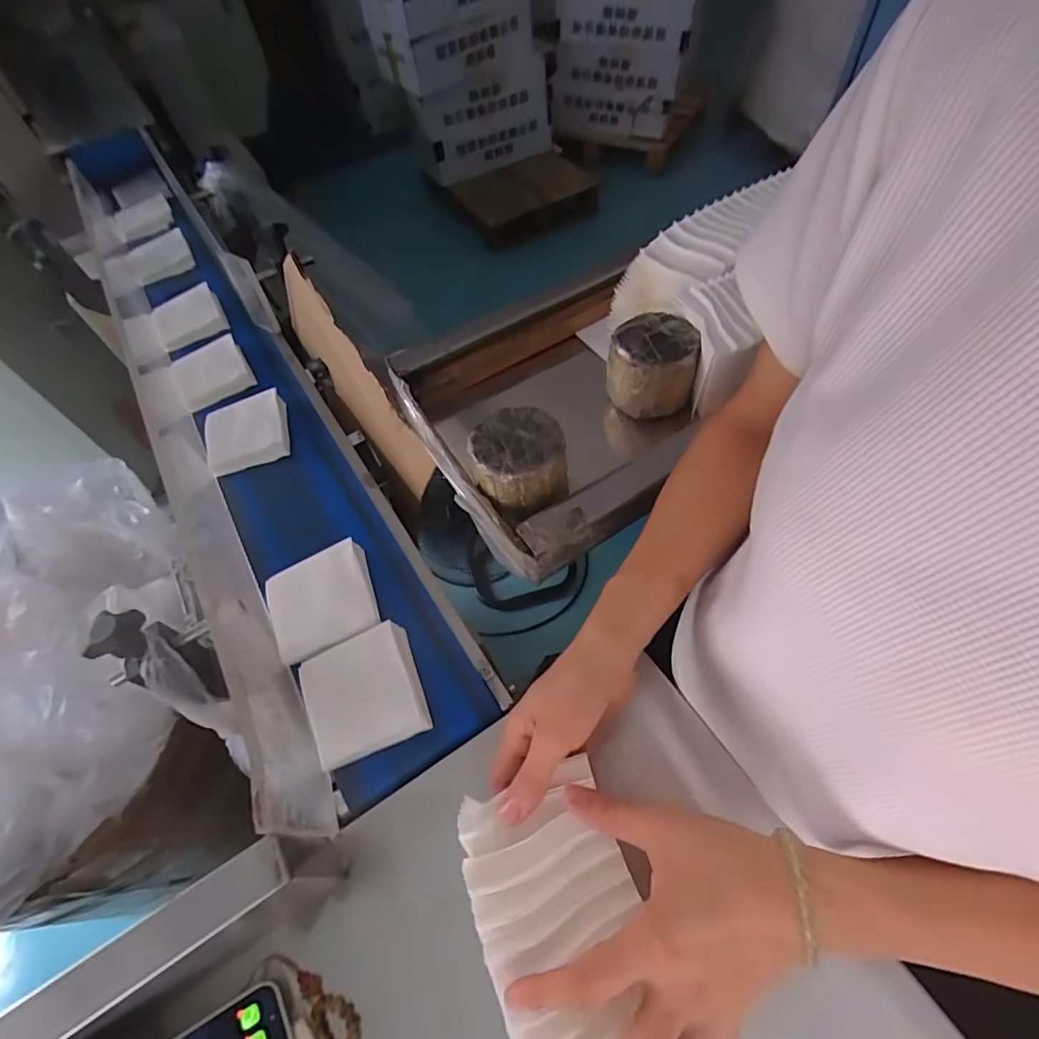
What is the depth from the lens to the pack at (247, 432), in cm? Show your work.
Edge pixels: (205, 444), (287, 420)
Physical size parallel to the image plane ~ 10.5 cm
Size in the image = sqrt((287 - 205)**2 + (444 - 420)**2) = 85 px
Focal length ~ 530 px
Depth = focal length * physical size / size in the image = 530 * 10.5 / 85 = 65.5 cm
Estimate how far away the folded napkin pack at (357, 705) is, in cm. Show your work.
Edge pixels: (307, 716), (417, 673)
Physical size parallel to the image plane ~ 10.4 cm
Size in the image = sqrt((417 - 307)**2 + (716 - 673)**2) = 118 px
Depth = focal length * physical size / size in the image = 530 * 10.4 / 118 = 46.7 cm
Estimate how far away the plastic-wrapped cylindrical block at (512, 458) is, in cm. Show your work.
Edge pixels: (513, 406), (513, 524)
Physical size parallel to the image plane ~ 11.0 cm
Size in the image = 524 - 406 = 118 px
Depth = focal length * physical size / size in the image = 530 * 11.0 / 118 = 49.4 cm
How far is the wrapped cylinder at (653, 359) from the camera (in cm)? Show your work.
Edge pixels: (653, 312), (653, 419)
Physical size parallel to the image plane ~ 11.1 cm
Size in the image = 419 - 312 = 107 px
Depth = focal length * physical size / size in the image = 530 * 11.1 / 107 = 55.0 cm
